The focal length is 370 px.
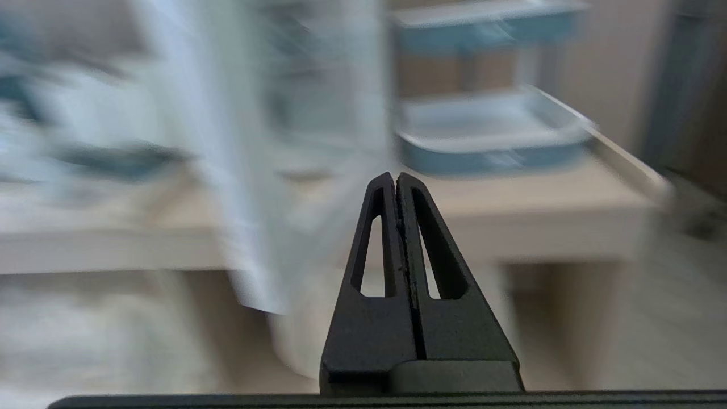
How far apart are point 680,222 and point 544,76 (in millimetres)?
1472

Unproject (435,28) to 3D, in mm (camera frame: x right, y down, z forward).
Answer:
(122, -306, 645)

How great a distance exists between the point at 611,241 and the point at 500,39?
38.5cm

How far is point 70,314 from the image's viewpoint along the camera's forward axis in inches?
38.33

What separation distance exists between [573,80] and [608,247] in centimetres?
68.3

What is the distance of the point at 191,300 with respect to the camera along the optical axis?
0.764 m

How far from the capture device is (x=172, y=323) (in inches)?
36.13

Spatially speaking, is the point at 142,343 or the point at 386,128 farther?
the point at 142,343

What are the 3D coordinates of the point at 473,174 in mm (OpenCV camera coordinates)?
(194, -54, 665)

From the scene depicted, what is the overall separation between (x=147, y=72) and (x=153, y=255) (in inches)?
17.00

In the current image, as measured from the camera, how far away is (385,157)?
2.110 feet

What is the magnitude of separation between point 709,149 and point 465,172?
1793 mm

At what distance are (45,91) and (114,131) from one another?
0.537 ft

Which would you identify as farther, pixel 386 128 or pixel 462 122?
pixel 462 122

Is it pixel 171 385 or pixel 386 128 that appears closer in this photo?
pixel 386 128

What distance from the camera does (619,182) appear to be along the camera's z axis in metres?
0.598

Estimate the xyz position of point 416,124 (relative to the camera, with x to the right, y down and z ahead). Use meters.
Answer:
(0.127, -0.198, 0.919)

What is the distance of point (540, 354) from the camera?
891 mm

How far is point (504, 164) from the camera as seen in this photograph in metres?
0.652

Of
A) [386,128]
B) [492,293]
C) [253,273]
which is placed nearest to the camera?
[253,273]

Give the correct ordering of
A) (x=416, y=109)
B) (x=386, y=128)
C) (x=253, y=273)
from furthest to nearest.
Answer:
1. (x=416, y=109)
2. (x=386, y=128)
3. (x=253, y=273)

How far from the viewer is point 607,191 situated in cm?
57.8

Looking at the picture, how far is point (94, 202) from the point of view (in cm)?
77.9
